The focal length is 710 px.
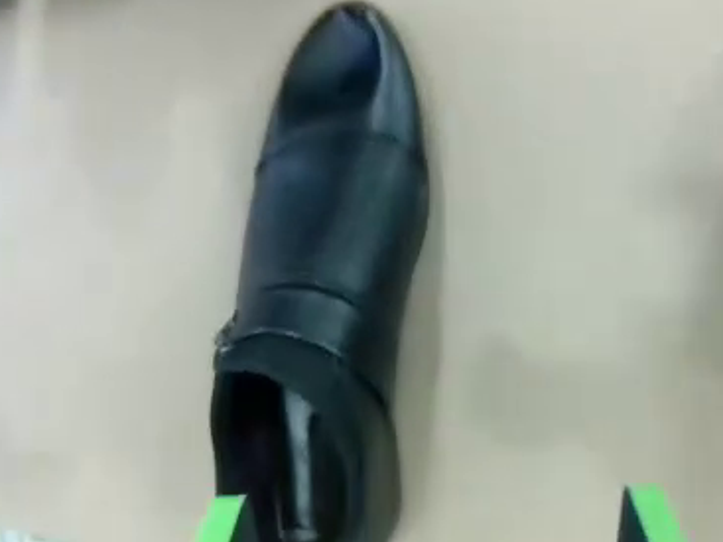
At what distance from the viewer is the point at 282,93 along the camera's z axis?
13.13 inches

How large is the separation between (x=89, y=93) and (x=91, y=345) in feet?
0.50

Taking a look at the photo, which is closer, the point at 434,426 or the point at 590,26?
the point at 590,26

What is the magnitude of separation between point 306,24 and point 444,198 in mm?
117

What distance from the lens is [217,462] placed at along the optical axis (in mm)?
291

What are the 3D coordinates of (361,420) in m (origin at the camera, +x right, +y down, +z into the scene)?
(0.000, 0.057, 0.271)

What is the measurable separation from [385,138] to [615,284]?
123 millimetres

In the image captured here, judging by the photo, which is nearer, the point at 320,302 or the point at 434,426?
the point at 320,302

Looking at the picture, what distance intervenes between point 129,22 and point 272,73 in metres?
0.11

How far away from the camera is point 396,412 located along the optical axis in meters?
0.35

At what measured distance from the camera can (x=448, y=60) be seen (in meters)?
0.33

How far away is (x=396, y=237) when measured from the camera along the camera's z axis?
302 mm

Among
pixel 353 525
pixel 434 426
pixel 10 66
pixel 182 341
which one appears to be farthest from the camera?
pixel 10 66

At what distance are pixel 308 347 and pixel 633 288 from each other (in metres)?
0.15

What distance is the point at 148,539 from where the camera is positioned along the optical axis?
41.4 cm

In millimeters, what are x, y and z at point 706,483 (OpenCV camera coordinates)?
(162, 100, 300)

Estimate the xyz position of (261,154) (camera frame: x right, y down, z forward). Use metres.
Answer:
(-0.049, -0.056, 0.339)

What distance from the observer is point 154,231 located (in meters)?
0.40

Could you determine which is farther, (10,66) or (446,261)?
(10,66)

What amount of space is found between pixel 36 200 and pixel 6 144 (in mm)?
49

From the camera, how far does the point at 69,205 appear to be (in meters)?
0.42

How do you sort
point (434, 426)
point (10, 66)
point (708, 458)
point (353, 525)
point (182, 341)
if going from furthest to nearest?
point (10, 66)
point (182, 341)
point (434, 426)
point (708, 458)
point (353, 525)

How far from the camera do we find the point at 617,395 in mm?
314
